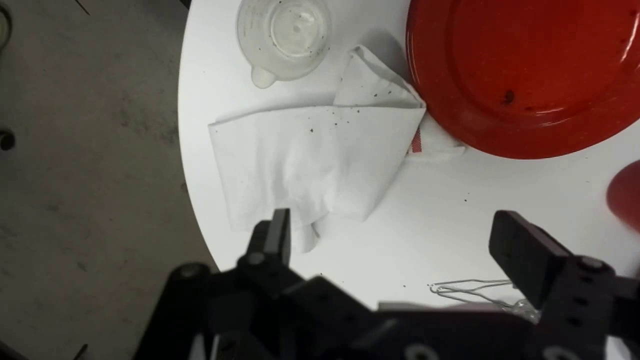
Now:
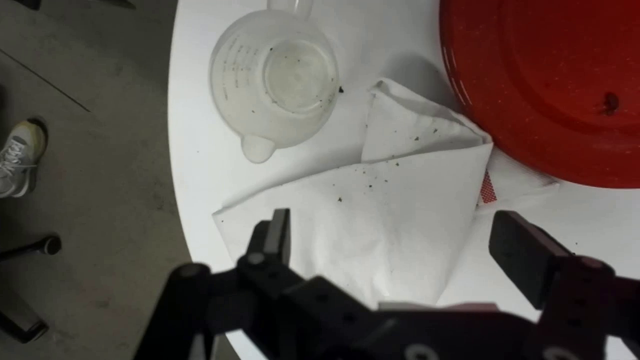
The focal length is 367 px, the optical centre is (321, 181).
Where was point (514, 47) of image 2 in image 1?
[454, 43]
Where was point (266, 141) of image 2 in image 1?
[269, 73]
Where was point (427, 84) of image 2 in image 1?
[390, 56]
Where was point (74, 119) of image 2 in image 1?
[46, 16]
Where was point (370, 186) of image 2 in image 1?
[335, 124]
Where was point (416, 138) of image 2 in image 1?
[375, 94]
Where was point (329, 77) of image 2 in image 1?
[320, 34]
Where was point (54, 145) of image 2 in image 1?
[19, 38]
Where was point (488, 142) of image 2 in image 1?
[423, 107]
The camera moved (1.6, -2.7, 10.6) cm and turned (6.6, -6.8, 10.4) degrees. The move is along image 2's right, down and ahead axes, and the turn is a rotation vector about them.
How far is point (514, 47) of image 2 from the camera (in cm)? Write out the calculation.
In image 1: (454, 43)
Lens distortion: small
With the camera's turn undone = (454, 43) rotated by (-6.6, 6.8, -10.4) degrees = (475, 59)
Shift in x = 475 - 514 = -39 px
Pixels from centre = 475 - 321 = 154 px
Depth = (focal length * move right - pixels from centre * move ahead) / shift = (367 * 1.6 - 154 * 10.6) / (-39) = (587.2 - 1632.4) / (-39) = -1045.2 / (-39) = 26.8 cm
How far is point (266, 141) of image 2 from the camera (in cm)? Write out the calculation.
In image 1: (269, 73)
Lens distortion: small
With the camera's turn undone = (269, 73) rotated by (-6.6, 6.8, -10.4) degrees = (299, 125)
Shift in x = 299 - 266 = 33 px
Pixels from centre = 299 - 321 = -22 px
Depth = (focal length * move right - pixels from centre * move ahead) / shift = (367 * 1.6 - (-22) * 10.6) / 33 = (587.2 - (-233.2)) / 33 = 820.4 / 33 = 24.9 cm
